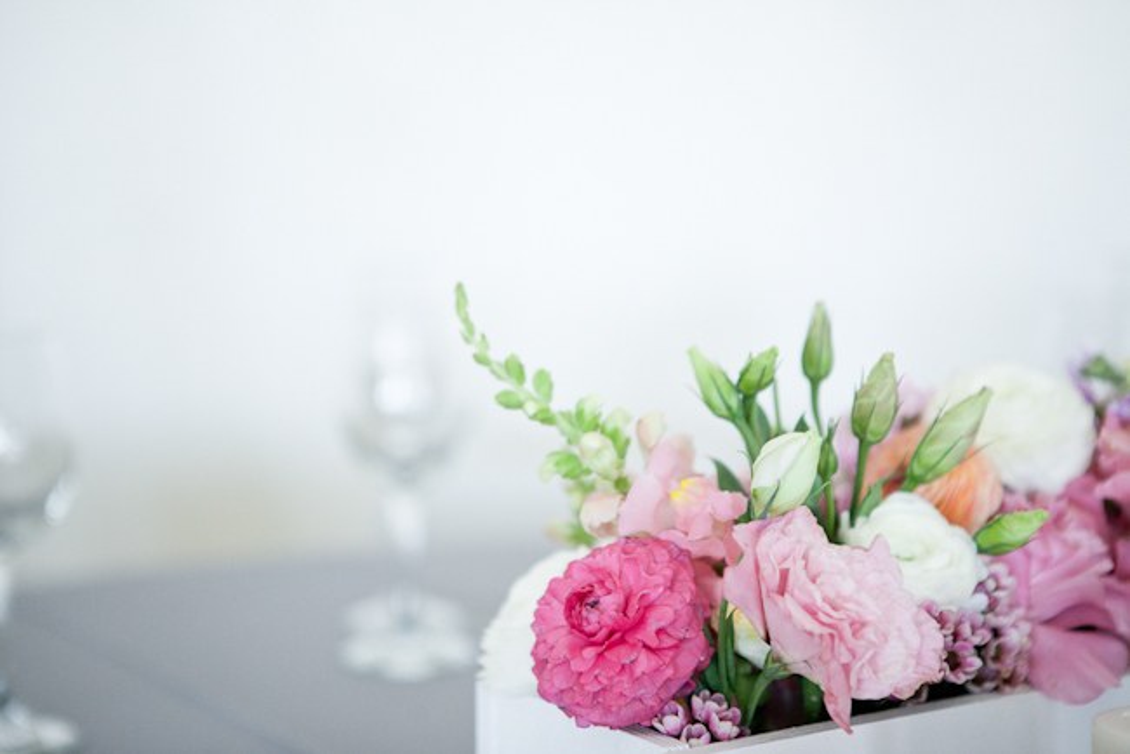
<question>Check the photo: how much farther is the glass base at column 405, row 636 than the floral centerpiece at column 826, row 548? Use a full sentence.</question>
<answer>How much farther the glass base at column 405, row 636 is than the floral centerpiece at column 826, row 548 from the camera: 44.2 cm.</answer>
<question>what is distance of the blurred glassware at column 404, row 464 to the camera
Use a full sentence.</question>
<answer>The photo places the blurred glassware at column 404, row 464 at a depth of 125.5 cm.</answer>
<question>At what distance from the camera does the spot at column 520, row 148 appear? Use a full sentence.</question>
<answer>The spot at column 520, row 148 lies at roughly 168.4 cm from the camera.</answer>
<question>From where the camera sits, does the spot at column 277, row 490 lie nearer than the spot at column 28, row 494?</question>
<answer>nope</answer>
